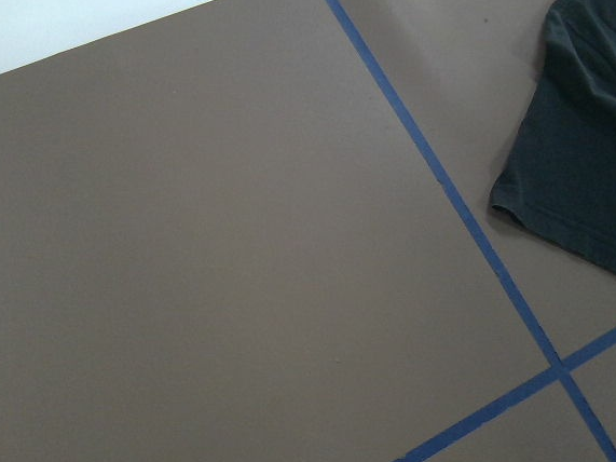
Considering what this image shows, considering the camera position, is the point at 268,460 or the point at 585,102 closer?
the point at 268,460

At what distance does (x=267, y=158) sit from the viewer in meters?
0.404

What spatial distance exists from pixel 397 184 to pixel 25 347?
0.297 meters

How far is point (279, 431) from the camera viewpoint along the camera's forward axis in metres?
0.339

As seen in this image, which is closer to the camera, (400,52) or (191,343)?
(191,343)

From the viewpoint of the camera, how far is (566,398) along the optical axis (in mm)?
357

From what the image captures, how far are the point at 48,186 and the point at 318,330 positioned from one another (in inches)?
9.15

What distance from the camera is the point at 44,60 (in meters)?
0.420

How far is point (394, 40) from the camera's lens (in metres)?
0.446

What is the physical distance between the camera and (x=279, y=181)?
15.67 inches

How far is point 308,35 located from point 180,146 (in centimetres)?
15.0

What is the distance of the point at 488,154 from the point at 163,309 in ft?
0.936

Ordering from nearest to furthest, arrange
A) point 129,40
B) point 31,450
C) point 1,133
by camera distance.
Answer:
point 31,450 → point 1,133 → point 129,40

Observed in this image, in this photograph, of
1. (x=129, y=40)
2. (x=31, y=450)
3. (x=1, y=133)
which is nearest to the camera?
(x=31, y=450)

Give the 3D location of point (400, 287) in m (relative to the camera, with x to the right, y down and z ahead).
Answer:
(0.070, 0.043, 0.376)

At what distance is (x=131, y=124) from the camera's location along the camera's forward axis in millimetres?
407

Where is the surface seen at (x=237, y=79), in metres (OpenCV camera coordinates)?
(-0.059, -0.127, 0.425)

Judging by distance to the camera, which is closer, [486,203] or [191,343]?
[191,343]

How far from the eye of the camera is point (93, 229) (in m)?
0.378

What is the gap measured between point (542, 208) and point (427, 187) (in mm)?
94

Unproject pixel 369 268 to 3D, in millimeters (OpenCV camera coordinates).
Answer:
(47, 28, 380)

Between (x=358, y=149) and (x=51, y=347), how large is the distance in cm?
27.1

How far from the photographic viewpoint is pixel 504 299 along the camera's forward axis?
378 mm
